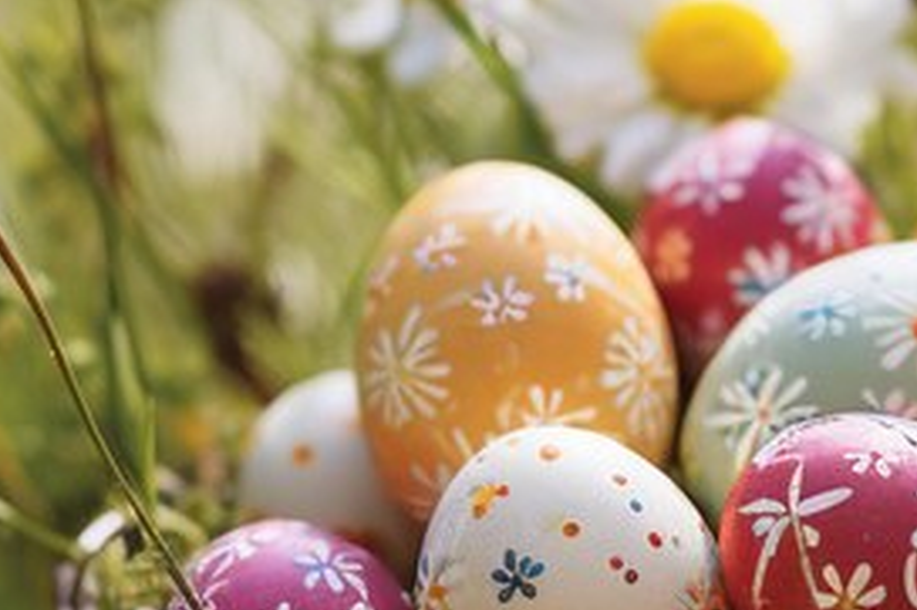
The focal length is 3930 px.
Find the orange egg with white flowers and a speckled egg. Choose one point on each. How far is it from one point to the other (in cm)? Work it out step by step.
Orange egg with white flowers: pixel (507, 328), depth ≈ 57.9 cm
Speckled egg: pixel (571, 608), depth ≈ 54.4 cm
Offset in the image plane ≈ 4.2 cm
Depth offset = 57.9 - 54.4 = 3.5 cm
Straight-line distance = √(offset in the image plane² + depth offset²) = √(4.2² + 3.5²) = 5.5 cm
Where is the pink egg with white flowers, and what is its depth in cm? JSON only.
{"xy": [905, 577], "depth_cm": 53.9}
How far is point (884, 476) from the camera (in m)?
0.542
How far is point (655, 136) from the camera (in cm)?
64.7
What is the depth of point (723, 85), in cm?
65.1
